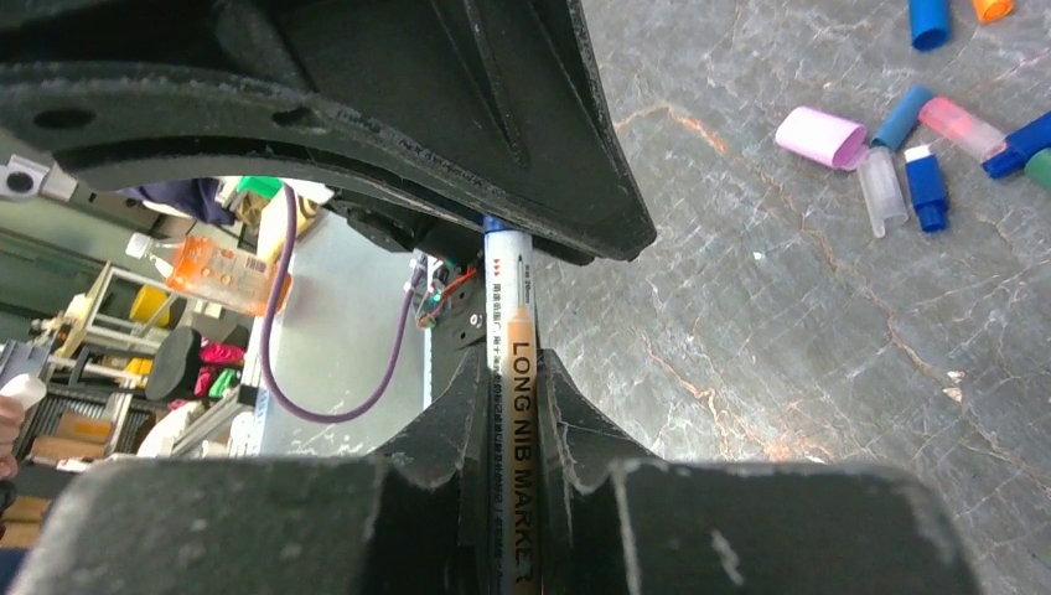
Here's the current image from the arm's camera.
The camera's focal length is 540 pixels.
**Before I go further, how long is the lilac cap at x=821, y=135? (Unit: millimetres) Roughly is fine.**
around 43 mm

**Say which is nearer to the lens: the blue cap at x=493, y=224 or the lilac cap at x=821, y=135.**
The blue cap sits closer.

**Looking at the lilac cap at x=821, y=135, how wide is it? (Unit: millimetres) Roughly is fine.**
About 25 mm across.

